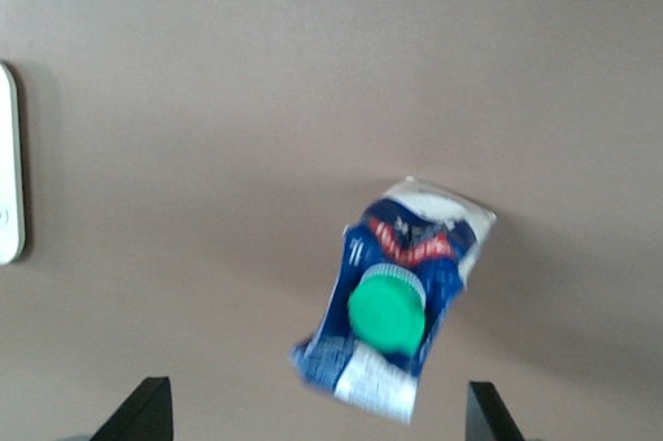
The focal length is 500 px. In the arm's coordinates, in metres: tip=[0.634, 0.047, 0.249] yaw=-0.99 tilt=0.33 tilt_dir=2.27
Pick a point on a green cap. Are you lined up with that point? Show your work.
Green cap: at (387, 318)
Where the gripper would land: (377, 323)
Offset right in the image ≈ 0.004 m
Offset up in the image ≈ 0.003 m
Image right, in the arm's axes = (cos(yaw), sin(yaw)) = (cos(-0.99), sin(-0.99)) = (0.549, -0.836)
Image up, in the arm's axes = (-sin(yaw), cos(yaw)) = (0.836, 0.549)
Move = offset right × image right + offset up × image up = 0.004 × (0.549, -0.836) + 0.003 × (0.836, 0.549) = (0.005, -0.002) m
Goal = tip + move = (0.634, 0.047) + (0.005, -0.002) = (0.639, 0.045) m
Distance to move = √(0.005² + (-0.002)²) = 0.005 m
Lined up (within 0.02 m)? 0.005 < 0.02, so yes
